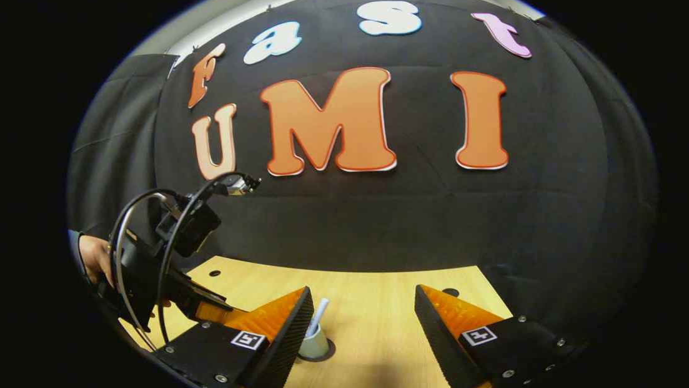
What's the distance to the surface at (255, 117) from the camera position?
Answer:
Roughly 525mm.
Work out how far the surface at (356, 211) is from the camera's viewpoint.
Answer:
Roughly 541mm.
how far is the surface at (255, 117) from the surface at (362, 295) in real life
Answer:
Roughly 651mm.
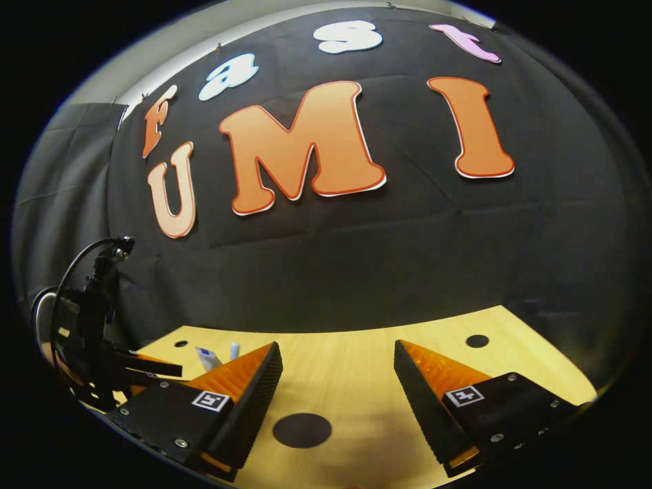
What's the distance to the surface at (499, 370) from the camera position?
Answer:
Roughly 213mm.
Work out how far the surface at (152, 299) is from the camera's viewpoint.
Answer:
Roughly 770mm.
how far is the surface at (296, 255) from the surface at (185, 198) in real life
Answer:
Roughly 400mm.
